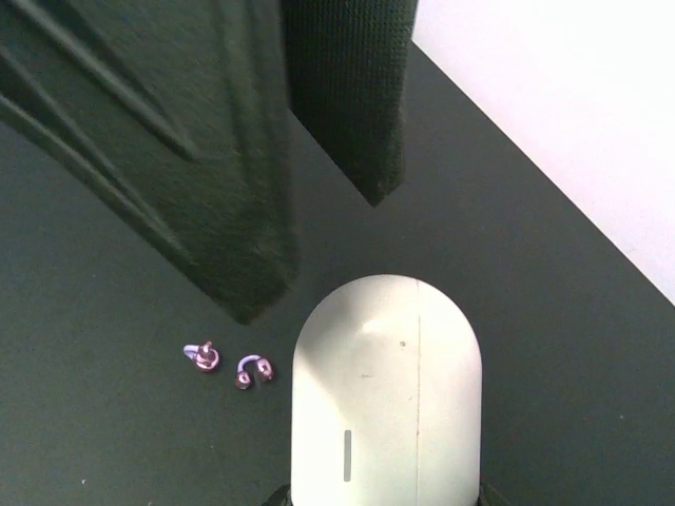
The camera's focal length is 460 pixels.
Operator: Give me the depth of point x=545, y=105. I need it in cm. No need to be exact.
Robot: 64 centimeters
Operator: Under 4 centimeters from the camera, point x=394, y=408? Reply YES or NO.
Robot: NO
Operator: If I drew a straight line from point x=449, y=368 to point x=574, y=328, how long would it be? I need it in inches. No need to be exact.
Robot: 18 inches
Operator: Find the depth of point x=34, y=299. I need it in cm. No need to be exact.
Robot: 35 centimeters
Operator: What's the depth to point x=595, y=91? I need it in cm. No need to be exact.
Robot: 58 centimeters
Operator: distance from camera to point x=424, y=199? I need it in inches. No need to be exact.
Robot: 21 inches
